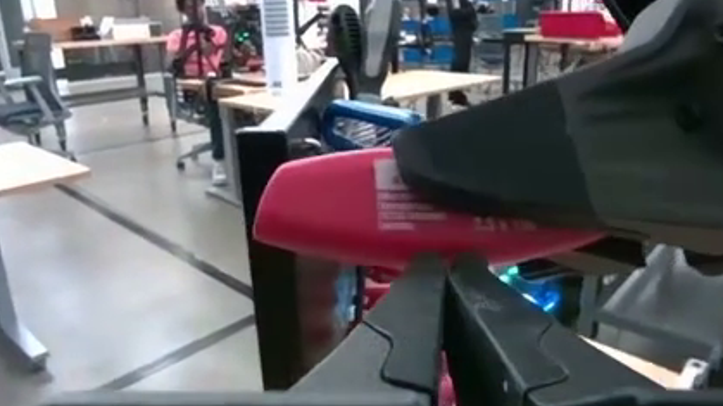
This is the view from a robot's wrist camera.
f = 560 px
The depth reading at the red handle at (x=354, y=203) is 0.11 m.
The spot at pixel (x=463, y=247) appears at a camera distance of 0.11 m.
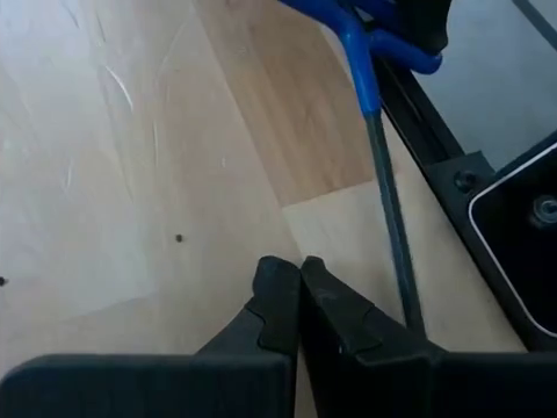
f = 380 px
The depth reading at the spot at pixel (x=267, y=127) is 0.13 m.
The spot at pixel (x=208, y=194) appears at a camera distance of 0.11 m.
